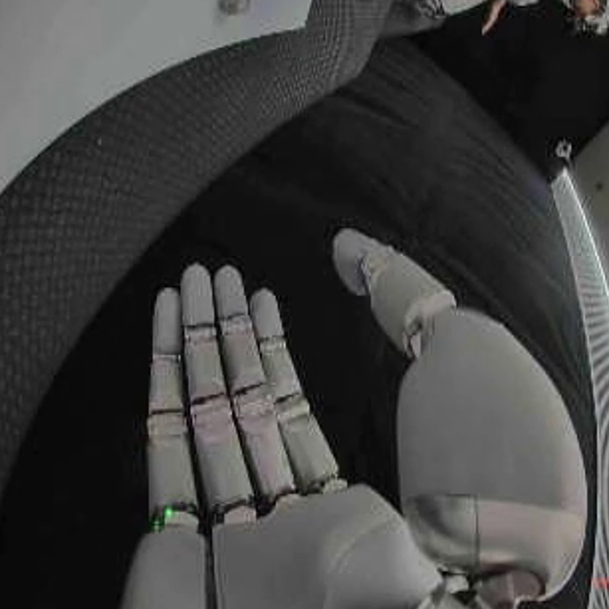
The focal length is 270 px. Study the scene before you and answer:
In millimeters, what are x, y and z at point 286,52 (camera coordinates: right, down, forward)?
(-34, -276, 309)

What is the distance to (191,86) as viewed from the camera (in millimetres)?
206

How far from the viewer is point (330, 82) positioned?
0.515m

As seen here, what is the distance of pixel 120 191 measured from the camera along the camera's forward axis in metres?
0.195

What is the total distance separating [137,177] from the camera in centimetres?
20.7

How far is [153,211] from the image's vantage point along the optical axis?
0.252 meters

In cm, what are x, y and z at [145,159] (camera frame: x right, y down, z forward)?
(-14.3, -10.4, 20.6)

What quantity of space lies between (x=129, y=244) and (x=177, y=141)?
0.303 ft

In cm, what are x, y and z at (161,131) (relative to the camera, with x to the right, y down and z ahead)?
(-13.0, -12.3, 20.6)

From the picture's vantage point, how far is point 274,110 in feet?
1.256

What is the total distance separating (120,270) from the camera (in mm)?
240

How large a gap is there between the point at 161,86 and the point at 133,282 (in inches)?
6.15

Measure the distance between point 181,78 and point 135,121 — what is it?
50 millimetres

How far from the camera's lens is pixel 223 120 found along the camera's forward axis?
28.1 centimetres

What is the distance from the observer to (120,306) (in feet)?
0.802
